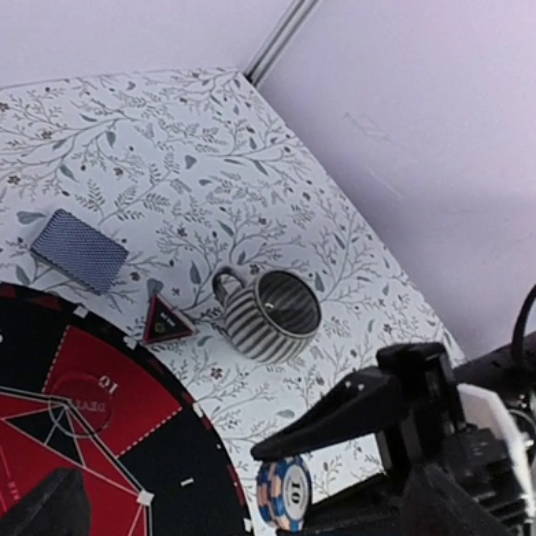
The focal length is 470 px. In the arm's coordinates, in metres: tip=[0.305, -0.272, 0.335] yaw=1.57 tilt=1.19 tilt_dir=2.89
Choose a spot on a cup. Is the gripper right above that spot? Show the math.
Cup: at (273, 310)
Spot straight below the gripper: (43, 534)
Gap right in the picture ≈ 0.196 m
Gap up in the picture ≈ 0.255 m
Picture right, in the arm's axes = (cos(yaw), sin(yaw)) = (cos(1.57), sin(1.57)) = (0.001, 1.000)
Picture up, in the arm's axes = (-sin(yaw), cos(yaw)) = (-1.000, 0.001)
Move = gap right · picture right + gap up · picture up = 0.196 · (0.001, 1.000) + 0.255 · (-1.000, 0.001) = (-0.255, 0.196) m
New position = tip + move = (0.305, -0.272) + (-0.255, 0.196) = (0.050, -0.076) m
Length of the move = √((-0.255)² + 0.196²) = 0.322 m
Lined up (within 0.02 m)? 0.322 ≥ 0.02, so no
